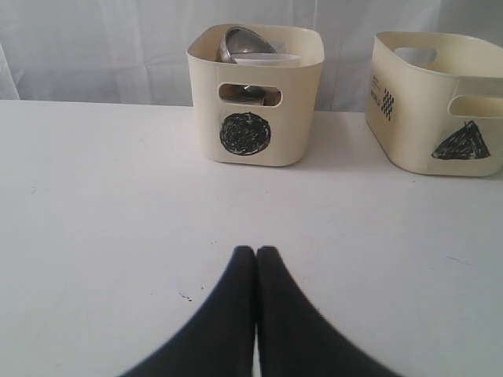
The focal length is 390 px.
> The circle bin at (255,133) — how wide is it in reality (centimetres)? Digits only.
15.8
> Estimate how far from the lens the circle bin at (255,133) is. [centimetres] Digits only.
50.1
